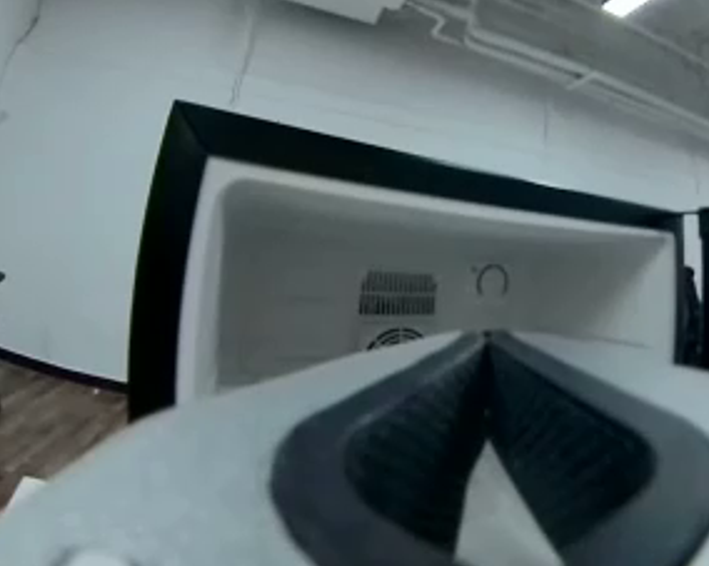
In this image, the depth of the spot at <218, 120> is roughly sixteen centimetres.
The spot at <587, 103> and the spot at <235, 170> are three hundred eighty-two centimetres apart.
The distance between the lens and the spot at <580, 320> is thirty-eight centimetres.
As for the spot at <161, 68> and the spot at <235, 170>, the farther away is the spot at <161, 68>.
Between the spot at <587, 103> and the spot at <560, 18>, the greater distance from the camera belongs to the spot at <587, 103>.
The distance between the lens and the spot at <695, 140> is three hundred fourteen centimetres.
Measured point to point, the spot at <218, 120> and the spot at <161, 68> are two hundred eighty-three centimetres apart.
